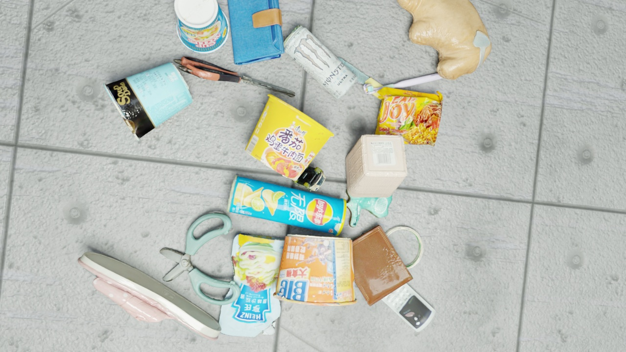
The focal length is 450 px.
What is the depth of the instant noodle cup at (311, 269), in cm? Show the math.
Opposite edges: (279, 270), (353, 269)
True size ≈ 13.3 cm
Size in pixels = √((353 − 279)² + (270 − 269)²) = 74 px
Depth = focal length × true size / size in pixels = 450 × 13.3 / 74 = 80.9 cm
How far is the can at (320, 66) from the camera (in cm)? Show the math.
Opposite edges: (288, 34), (348, 89)
True size ≈ 15.2 cm
Size in pixels = √((348 − 288)² + (89 − 34)²) = 81 px
Depth = focal length × true size / size in pixels = 450 × 15.2 / 81 = 84.4 cm
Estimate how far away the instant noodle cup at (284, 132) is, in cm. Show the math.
Opposite edges: (267, 96), (333, 135)
True size ≈ 13.6 cm
Size in pixels = √((333 − 267)² + (135 − 96)²) = 77 px
Depth = focal length × true size / size in pixels = 450 × 13.6 / 77 = 79.5 cm
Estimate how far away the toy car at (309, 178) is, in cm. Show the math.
Opposite edges: (319, 168), (305, 187)
True size ≈ 4.5 cm
Size in pixels = √((319 − 305)² + (187 − 168)²) = 24 px
Depth = focal length × true size / size in pixels = 450 × 4.5 / 24 = 84.4 cm
